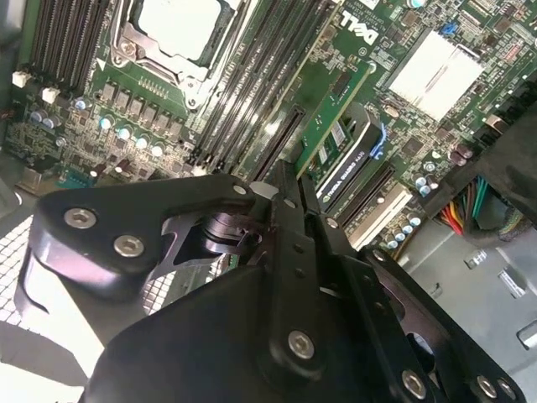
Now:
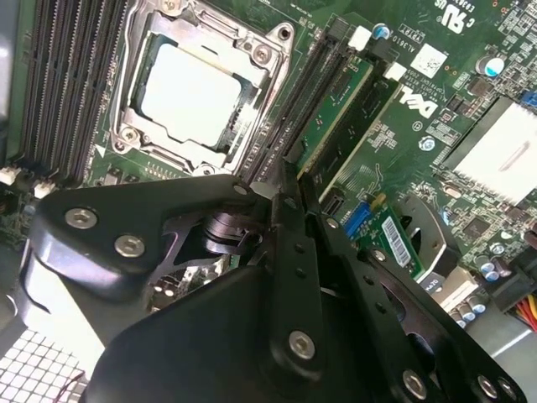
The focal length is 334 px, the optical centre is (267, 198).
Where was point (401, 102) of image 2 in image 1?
[349, 29]
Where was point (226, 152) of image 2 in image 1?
[208, 67]
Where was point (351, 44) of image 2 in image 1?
out of view
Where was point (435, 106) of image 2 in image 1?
[376, 34]
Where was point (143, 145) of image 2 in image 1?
[138, 59]
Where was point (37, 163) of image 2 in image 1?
[45, 72]
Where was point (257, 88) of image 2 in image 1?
[234, 10]
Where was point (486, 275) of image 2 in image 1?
[420, 190]
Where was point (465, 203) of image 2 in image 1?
[402, 124]
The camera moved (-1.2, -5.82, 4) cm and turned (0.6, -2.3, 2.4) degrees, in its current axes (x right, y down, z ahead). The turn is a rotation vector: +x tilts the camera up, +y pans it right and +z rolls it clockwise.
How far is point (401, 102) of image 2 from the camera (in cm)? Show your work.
Match in image 1: (349, 29)
Lens distortion: small
Corrected for the turn = (349, 29) rotated by (-0.6, 2.3, -2.4) degrees = (356, 28)
Parallax in y = 28 − 102 = -74 px
Pixels from centre = 28 − 198 = -170 px
Depth = (focal length × move down − pixels from centre × move ahead) ÷ parallax = (334 × (-5.82) − (-170) × 4) ÷ (-74) = (-1943.88 − (-680)) ÷ (-74) = -1263.88 ÷ (-74) = 17.1 cm
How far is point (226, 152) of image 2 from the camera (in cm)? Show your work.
Match in image 1: (208, 67)
Lens distortion: small
Corrected for the turn = (208, 67) rotated by (-0.6, 2.3, -2.4) degrees = (217, 74)
Parallax in y = 74 − 152 = -78 px
Pixels from centre = 74 − 198 = -124 px
Depth = (focal length × move down − pixels from centre × move ahead) ÷ parallax = (334 × (-5.82) − (-124) × 4) ÷ (-78) = (-1943.88 − (-496)) ÷ (-78) = -1447.88 ÷ (-78) = 18.6 cm
